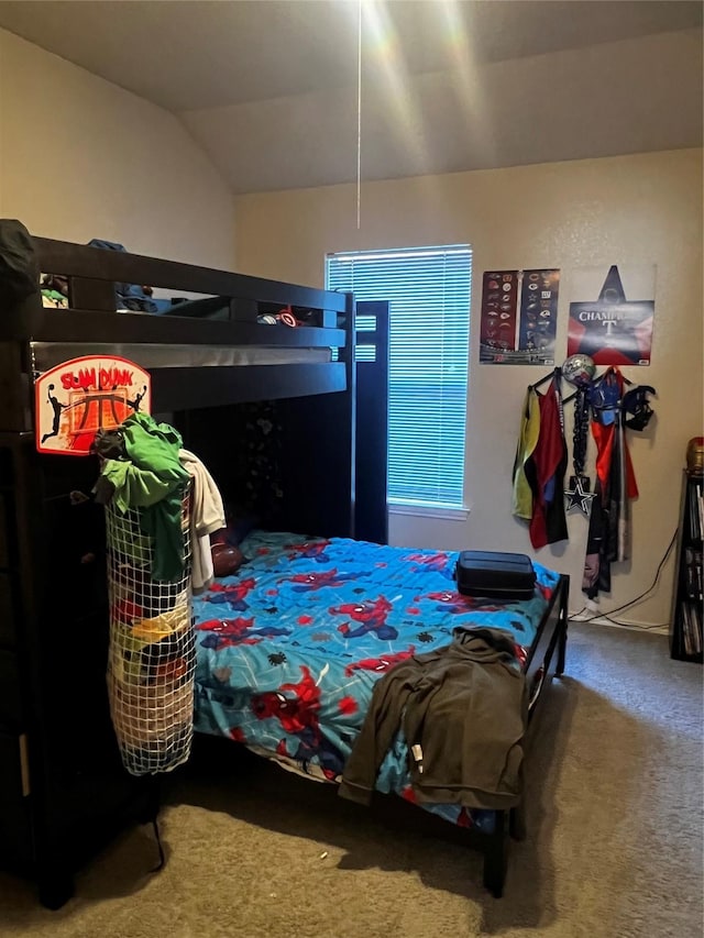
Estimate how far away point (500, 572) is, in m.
2.82
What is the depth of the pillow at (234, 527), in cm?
359.9
